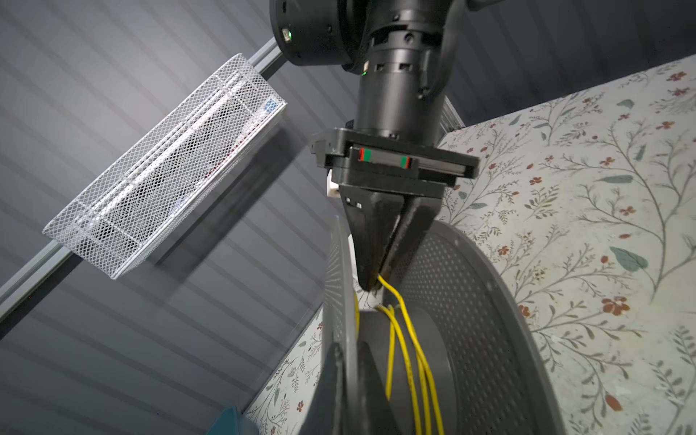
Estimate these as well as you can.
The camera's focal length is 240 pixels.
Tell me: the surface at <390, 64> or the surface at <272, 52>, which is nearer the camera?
Should be the surface at <390, 64>.
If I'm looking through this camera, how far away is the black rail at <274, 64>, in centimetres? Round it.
Close to 56 centimeters.
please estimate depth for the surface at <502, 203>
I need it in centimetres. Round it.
Roughly 40 centimeters.
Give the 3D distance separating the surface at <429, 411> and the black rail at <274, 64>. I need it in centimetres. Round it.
That's roughly 64 centimeters.
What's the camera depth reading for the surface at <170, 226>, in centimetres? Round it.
41 centimeters, roughly.
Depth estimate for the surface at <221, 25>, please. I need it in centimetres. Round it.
The depth is 51 centimeters.
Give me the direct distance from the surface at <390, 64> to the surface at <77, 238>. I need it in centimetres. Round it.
47 centimeters
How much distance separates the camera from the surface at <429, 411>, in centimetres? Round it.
12 centimeters.
